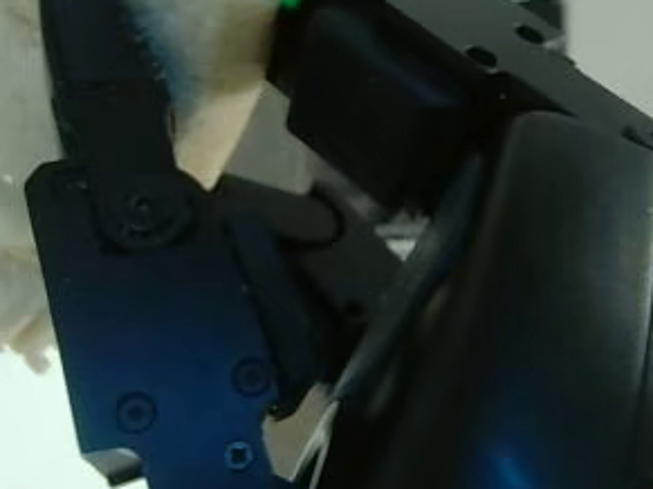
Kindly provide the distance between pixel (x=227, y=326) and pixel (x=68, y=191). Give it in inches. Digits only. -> 1.0
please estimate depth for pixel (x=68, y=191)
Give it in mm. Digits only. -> 80
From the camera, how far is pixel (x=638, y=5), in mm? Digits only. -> 4292
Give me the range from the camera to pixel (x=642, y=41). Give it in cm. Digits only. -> 425.8
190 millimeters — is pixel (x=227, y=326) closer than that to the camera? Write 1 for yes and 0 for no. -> 1
